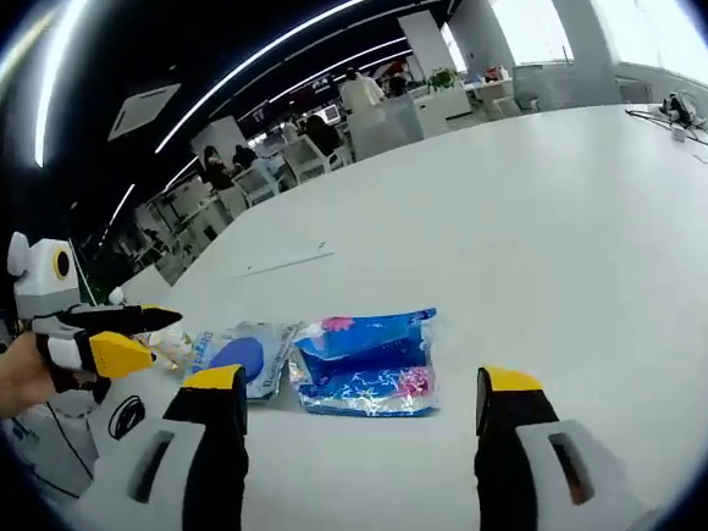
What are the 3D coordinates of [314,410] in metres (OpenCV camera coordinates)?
(-0.037, 0.137, 0.213)

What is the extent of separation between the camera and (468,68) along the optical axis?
150.58 inches

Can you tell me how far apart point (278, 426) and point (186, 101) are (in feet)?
15.57

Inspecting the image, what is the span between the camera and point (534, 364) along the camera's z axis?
15.6cm

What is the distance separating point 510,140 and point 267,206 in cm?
91.1

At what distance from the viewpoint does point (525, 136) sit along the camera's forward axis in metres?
0.49

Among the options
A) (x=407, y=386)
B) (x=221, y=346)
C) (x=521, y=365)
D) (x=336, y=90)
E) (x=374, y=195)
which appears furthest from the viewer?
(x=336, y=90)

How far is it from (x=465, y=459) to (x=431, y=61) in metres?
5.85

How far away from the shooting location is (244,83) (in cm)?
392.9

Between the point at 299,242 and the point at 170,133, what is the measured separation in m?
5.02

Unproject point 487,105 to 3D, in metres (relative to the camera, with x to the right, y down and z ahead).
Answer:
(1.579, -1.867, 2.304)

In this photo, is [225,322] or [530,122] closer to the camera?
[225,322]

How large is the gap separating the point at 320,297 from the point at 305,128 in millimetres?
2922

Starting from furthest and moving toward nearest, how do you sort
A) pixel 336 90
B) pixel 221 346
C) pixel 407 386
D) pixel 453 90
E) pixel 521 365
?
pixel 336 90 > pixel 453 90 > pixel 221 346 > pixel 407 386 > pixel 521 365

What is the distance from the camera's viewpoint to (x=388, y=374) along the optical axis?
0.21m

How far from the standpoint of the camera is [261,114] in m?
2.97

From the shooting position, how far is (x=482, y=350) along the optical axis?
19.0 centimetres

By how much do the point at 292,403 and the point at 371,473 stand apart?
0.11 m

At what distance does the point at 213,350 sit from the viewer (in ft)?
1.10

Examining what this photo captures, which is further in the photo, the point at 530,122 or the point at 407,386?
the point at 530,122

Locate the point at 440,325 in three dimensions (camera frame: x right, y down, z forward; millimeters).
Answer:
(82, 58, 233)

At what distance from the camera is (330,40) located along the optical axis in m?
3.82

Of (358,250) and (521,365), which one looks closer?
(521,365)
